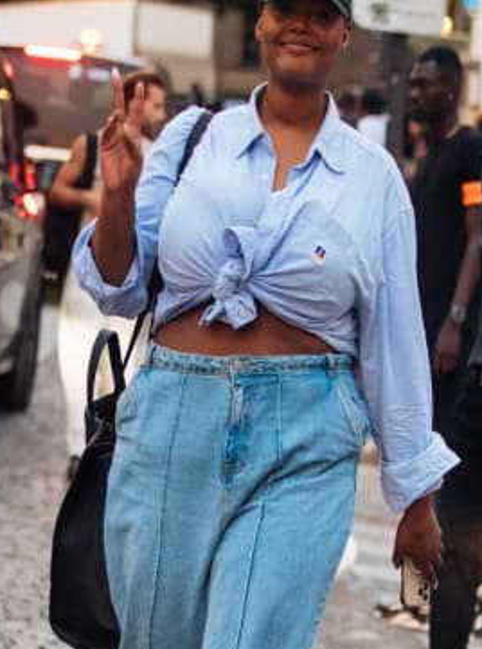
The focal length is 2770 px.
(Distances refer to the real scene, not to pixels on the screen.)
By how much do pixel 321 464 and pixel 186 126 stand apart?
2.11ft

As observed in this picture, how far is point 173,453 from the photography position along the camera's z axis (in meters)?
4.74

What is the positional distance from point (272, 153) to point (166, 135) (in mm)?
202

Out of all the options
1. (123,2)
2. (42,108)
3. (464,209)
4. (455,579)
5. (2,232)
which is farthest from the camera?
(123,2)

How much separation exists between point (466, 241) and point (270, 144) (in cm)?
435

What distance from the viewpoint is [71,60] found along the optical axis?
27.9m

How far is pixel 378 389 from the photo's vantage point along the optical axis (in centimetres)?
491

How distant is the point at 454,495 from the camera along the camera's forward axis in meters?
7.64

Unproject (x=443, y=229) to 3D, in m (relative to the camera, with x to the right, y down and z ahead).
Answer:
(0.67, -0.31, 9.17)

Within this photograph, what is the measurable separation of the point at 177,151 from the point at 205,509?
0.63 metres

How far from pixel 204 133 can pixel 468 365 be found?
2884mm

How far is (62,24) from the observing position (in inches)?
1437

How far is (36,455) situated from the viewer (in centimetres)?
1381

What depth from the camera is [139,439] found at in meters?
4.80

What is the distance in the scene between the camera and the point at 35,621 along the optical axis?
30.3 ft

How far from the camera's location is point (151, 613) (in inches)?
188

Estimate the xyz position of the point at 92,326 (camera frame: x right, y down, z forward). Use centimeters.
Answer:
(-64, 1, 1203)

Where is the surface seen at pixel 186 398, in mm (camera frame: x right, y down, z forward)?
(-94, 126, 4736)

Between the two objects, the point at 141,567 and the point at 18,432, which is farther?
the point at 18,432

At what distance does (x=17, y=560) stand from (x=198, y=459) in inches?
231

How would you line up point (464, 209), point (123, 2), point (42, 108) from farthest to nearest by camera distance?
1. point (123, 2)
2. point (42, 108)
3. point (464, 209)

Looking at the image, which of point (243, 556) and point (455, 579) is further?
point (455, 579)

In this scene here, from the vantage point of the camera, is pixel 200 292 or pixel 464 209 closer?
pixel 200 292
